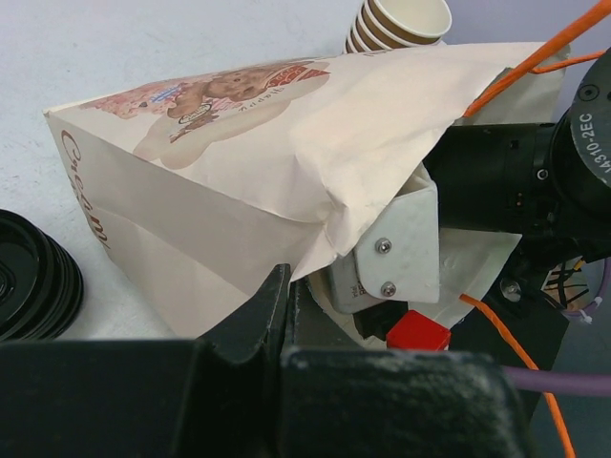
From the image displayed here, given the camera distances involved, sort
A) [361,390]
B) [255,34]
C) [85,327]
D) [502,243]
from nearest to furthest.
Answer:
[361,390] → [502,243] → [85,327] → [255,34]

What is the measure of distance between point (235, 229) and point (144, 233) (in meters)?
0.085

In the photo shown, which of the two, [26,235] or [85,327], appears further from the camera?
[85,327]

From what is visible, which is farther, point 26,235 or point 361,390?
point 26,235

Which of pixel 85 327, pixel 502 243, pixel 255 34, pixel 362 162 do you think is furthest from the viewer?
pixel 255 34

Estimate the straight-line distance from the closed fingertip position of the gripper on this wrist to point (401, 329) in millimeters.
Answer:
49

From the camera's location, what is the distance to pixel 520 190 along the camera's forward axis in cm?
15.9

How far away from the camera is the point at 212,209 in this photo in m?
0.157

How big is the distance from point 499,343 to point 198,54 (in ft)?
1.609

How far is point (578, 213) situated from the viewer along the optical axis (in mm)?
137

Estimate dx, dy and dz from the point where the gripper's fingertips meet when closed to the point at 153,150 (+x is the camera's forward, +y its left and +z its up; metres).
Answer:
(0.028, 0.066, 0.057)

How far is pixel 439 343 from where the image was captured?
0.142 meters

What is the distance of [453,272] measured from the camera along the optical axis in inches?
8.45

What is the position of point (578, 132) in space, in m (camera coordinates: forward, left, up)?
(0.113, -0.083, 0.031)

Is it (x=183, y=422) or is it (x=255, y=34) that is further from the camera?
(x=255, y=34)

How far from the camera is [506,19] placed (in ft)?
1.976

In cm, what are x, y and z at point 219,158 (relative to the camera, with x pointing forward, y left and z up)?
(15.4, 3.5, 3.1)

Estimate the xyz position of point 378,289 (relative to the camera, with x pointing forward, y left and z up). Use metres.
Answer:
(0.140, -0.028, -0.021)

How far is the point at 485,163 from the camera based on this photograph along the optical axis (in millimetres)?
164

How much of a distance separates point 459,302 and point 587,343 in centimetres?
36.5

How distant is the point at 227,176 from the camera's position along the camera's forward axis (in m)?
0.148

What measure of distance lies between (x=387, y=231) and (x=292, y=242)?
3.4 cm

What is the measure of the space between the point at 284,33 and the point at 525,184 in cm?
45.9

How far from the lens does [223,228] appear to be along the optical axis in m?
0.158

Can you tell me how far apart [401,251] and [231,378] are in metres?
0.103

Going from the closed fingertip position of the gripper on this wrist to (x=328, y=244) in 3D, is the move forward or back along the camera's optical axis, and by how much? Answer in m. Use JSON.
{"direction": "back", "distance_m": 0.029}

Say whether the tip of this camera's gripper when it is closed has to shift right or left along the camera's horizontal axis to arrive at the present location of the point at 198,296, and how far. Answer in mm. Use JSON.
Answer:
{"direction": "left", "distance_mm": 51}
